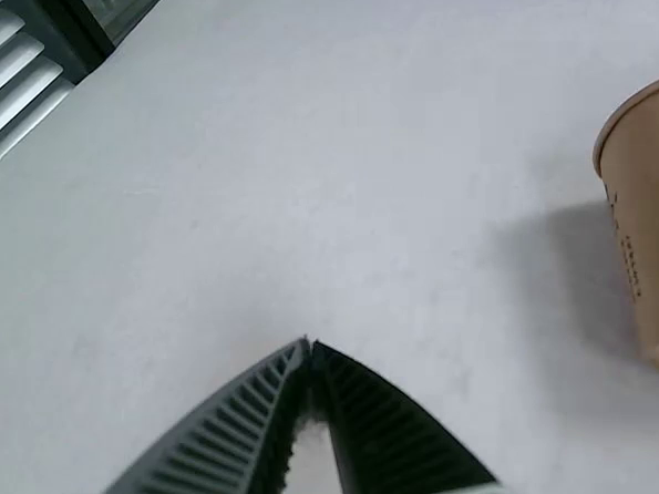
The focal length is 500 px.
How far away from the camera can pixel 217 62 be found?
306 mm

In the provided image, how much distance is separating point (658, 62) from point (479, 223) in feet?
0.377

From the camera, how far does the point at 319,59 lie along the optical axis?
0.939ft

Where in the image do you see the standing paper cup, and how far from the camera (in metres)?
(652,219), 0.148 metres

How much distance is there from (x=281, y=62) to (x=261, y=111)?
3.7 cm

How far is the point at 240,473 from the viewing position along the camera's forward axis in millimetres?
83

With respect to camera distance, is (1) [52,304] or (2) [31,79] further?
(2) [31,79]

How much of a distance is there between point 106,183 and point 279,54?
0.122m

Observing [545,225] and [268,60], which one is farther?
[268,60]

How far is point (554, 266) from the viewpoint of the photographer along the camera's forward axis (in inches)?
7.53

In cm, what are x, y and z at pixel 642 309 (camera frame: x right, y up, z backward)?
(9.1, -1.8, -14.8)

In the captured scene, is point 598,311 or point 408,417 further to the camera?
point 598,311

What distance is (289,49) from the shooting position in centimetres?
29.6

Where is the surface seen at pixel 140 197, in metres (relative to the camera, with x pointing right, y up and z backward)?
(-0.099, 0.026, -0.262)

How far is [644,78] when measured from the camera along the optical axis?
0.738ft

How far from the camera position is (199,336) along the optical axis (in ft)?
0.693

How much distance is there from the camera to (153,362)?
21.0 cm

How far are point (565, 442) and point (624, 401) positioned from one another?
2.3 cm
